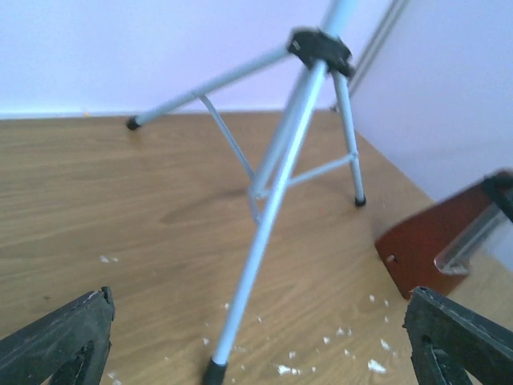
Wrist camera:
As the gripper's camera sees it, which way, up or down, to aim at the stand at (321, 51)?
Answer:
Shift up, then it points at the stand at (321, 51).
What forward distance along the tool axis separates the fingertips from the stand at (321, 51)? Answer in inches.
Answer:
9.3 inches or so.
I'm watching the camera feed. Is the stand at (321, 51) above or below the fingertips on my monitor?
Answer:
In the picture, the stand at (321, 51) is above the fingertips.
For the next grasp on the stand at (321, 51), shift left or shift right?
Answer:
The stand at (321, 51)? right.
